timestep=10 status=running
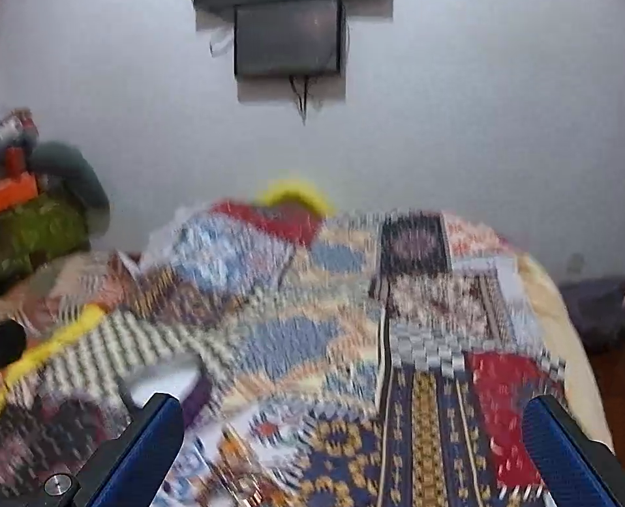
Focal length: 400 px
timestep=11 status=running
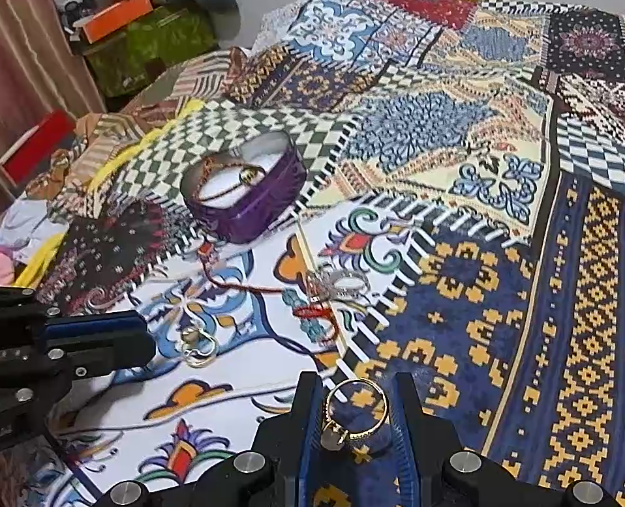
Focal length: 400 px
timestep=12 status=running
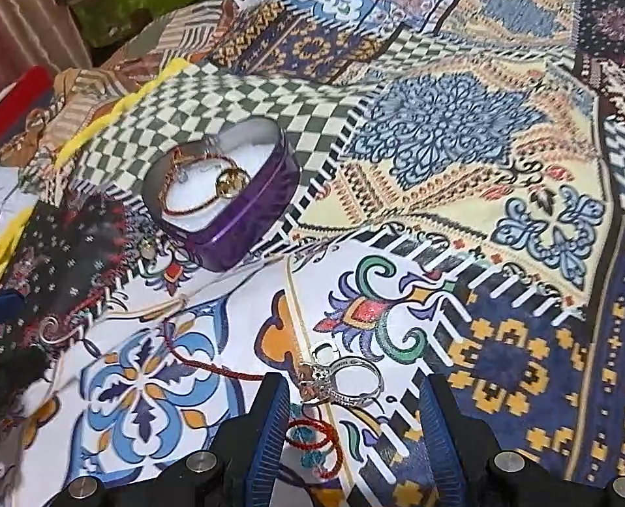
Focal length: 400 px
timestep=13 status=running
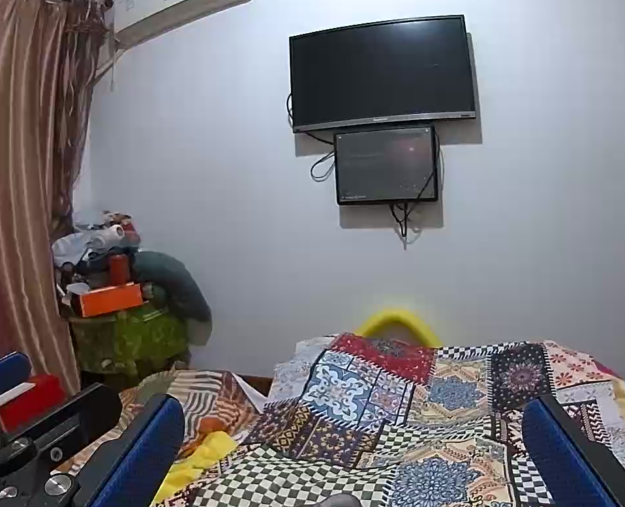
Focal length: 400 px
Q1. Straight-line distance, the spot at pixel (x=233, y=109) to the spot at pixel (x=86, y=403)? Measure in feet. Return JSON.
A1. {"answer_ft": 6}

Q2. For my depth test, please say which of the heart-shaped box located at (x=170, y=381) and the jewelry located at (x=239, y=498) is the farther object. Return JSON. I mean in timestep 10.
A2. {"answer": "heart-shaped box"}

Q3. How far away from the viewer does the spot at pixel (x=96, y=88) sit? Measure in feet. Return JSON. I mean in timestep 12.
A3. {"answer_ft": 3}

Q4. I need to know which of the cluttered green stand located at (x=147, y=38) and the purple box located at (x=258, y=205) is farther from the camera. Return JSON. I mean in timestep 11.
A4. {"answer": "cluttered green stand"}

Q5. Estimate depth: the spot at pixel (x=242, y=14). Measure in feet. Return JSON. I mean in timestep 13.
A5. {"answer_ft": 6}

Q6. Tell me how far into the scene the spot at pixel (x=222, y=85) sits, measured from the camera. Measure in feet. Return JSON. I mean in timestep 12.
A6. {"answer_ft": 1}

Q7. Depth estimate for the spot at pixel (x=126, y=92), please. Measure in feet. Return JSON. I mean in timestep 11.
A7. {"answer_ft": 5}

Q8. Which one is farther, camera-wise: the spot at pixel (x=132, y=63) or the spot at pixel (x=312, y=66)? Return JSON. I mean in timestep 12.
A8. {"answer": "spot at pixel (x=132, y=63)"}

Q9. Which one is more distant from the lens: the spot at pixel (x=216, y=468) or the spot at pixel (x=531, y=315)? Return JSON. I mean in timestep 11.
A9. {"answer": "spot at pixel (x=531, y=315)"}

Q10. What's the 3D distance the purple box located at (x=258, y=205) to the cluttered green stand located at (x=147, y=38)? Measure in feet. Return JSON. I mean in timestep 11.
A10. {"answer_ft": 5}

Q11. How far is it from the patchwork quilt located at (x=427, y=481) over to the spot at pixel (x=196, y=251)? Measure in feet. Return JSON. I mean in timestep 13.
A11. {"answer_ft": 5}

